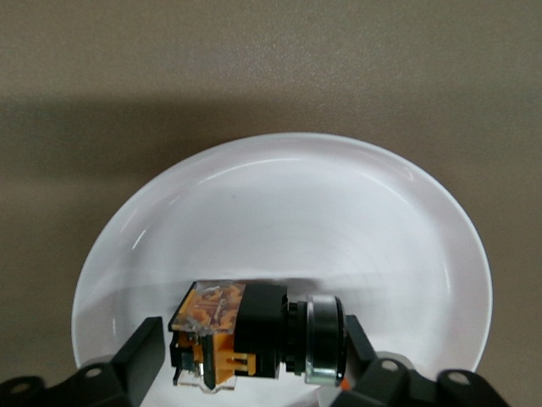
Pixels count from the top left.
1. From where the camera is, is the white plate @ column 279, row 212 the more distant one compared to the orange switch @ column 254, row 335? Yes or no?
Yes.
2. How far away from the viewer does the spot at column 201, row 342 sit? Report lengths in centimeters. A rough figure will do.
The camera is 12 centimeters from the spot at column 201, row 342.
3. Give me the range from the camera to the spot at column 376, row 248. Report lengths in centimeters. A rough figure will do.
Roughly 15 centimeters.
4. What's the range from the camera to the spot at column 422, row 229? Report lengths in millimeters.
148 millimeters, roughly.
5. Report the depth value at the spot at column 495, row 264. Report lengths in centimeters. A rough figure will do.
Maybe 16 centimeters.
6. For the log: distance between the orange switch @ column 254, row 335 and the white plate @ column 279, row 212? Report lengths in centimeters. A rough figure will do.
About 5 centimeters, straight-line.
